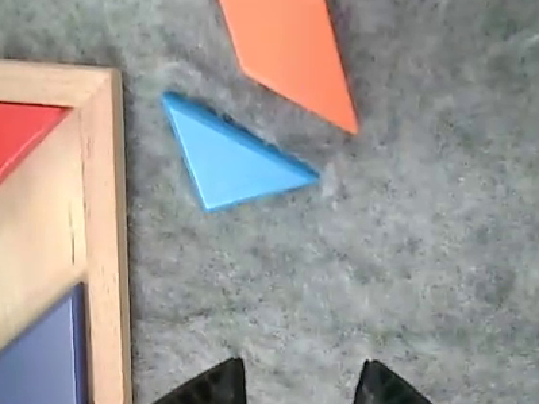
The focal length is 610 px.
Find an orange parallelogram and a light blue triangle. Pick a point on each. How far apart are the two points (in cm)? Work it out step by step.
Orange parallelogram: at (283, 34), depth: about 15.5 cm
Light blue triangle: at (233, 161), depth: about 16.7 cm
Gap across the image: about 3.3 cm
Depth gap = 16.7 - 15.5 = 1.2 cm
Distance = sqrt(gap across the image^2 + depth gap^2) = sqrt(3.3^2 + 1.2^2) = 3.5 cm
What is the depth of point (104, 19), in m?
0.16
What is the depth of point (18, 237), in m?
0.19
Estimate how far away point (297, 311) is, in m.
0.19
